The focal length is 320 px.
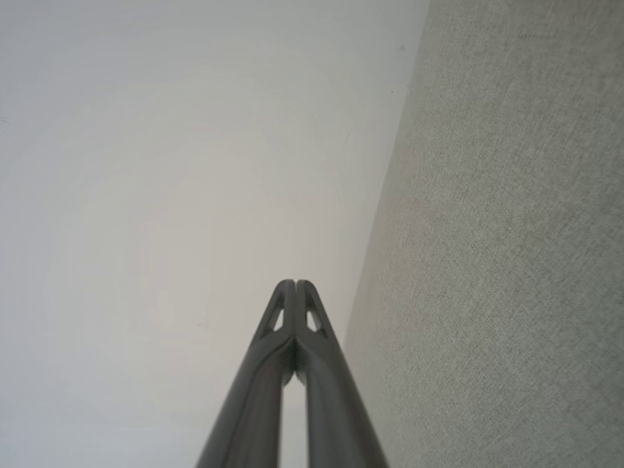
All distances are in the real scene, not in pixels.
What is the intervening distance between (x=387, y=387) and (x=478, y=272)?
0.630 feet

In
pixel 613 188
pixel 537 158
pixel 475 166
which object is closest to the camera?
pixel 613 188

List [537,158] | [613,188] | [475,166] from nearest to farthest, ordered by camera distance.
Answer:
[613,188] < [537,158] < [475,166]

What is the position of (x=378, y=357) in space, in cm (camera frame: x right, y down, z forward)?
(7.5, 14.1, 37.2)

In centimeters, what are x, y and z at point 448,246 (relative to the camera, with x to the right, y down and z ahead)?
(9.9, 0.9, 24.0)

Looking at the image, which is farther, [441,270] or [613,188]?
[441,270]

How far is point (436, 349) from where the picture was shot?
24.8cm

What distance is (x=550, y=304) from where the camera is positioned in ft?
0.508

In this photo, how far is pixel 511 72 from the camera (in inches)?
7.25

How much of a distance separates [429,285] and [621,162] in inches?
6.13

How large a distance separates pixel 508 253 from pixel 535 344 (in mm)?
48

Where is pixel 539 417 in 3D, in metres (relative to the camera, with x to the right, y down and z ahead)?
(0.110, 0.089, 0.159)

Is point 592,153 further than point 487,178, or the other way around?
point 487,178

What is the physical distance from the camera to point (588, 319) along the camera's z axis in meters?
0.137

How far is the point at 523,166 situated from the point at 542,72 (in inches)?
1.85

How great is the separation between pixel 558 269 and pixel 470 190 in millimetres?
81

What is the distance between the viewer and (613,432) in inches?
4.92

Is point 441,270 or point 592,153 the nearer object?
point 592,153

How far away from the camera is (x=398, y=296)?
0.322 m

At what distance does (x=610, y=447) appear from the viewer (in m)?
0.126

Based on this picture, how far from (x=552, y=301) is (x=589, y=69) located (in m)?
0.103

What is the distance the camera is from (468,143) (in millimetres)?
221

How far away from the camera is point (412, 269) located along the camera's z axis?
29.6 cm
